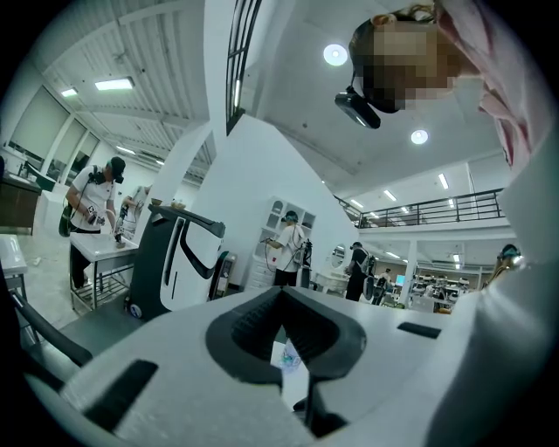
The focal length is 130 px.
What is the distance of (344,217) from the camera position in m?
3.11

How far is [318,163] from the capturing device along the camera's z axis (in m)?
6.50

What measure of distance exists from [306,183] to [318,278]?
206.1 cm

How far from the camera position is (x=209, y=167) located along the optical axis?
336.8 centimetres

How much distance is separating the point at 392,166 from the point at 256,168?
6.09 metres

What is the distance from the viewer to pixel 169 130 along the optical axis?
1.94 m

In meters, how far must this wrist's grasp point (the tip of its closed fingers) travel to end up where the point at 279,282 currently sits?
1.82

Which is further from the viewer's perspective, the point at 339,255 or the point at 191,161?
the point at 339,255

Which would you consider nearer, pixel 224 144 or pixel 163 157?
pixel 224 144

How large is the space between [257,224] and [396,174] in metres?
6.77

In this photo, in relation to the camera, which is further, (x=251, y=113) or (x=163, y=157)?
(x=251, y=113)

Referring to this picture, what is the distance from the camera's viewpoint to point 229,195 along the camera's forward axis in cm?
227.2

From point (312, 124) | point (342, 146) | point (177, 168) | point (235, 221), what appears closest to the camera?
point (177, 168)

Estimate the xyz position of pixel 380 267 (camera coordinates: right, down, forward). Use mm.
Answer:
(5586, 2502, 5964)

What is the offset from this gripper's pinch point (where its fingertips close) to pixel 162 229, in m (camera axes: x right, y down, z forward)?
(-0.901, 0.001, 0.712)

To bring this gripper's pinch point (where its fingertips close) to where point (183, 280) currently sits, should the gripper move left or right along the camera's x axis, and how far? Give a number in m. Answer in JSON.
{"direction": "left", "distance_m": 0.736}

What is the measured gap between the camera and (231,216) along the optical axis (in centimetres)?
224.6

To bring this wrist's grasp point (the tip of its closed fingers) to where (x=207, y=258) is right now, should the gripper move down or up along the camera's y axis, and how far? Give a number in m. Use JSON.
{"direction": "down", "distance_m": 0.248}

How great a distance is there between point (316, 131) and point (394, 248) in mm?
6010

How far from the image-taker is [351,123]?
3826mm

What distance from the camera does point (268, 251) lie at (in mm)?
2252

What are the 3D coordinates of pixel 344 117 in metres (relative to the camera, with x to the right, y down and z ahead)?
(2.384, -3.804, 3.716)

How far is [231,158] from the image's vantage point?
2352mm

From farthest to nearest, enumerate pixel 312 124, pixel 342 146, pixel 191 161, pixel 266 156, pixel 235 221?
pixel 342 146
pixel 312 124
pixel 266 156
pixel 235 221
pixel 191 161

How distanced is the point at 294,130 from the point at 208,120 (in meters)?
4.76

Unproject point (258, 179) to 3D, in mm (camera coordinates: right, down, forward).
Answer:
(-380, -829, 2454)

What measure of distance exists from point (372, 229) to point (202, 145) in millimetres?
6170
